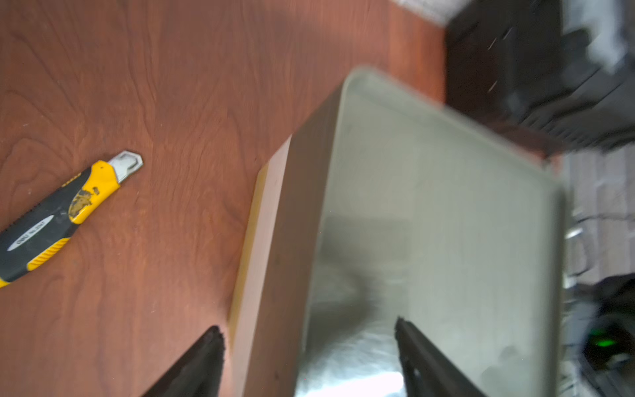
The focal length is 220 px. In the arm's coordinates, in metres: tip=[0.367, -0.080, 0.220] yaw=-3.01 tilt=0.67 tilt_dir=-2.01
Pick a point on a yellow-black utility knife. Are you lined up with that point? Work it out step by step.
Yellow-black utility knife: at (61, 220)
Going straight down, the gripper lands at: (306, 324)
Error right in the image ≈ -0.170 m
Error up in the image ≈ 0.048 m
Image right, in the arm's axes = (cos(yaw), sin(yaw)) = (cos(-3.01), sin(-3.01)) = (-0.991, -0.131)
Image up, in the arm's axes = (-sin(yaw), cos(yaw)) = (0.131, -0.991)
Move = error right * image right + error up * image up = -0.170 * (-0.991, -0.131) + 0.048 * (0.131, -0.991) = (0.175, -0.025) m
Goal = tip + move = (0.367, -0.080) + (0.175, -0.025) = (0.542, -0.105) m
Length of the move = sqrt(0.175^2 + (-0.025)^2) = 0.177 m
Lined up (within 0.02 m)? 0.177 >= 0.02, so no
